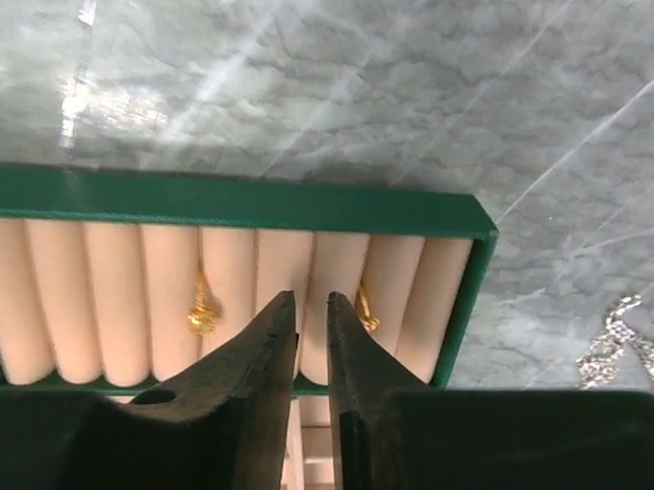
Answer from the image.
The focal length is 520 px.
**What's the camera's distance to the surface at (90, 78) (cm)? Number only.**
15

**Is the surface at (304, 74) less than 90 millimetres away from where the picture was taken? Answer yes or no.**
No

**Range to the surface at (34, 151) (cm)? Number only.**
15

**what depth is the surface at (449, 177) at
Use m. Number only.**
0.17

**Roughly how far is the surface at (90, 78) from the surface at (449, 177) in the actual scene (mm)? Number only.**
115

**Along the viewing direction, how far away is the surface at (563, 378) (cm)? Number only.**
23

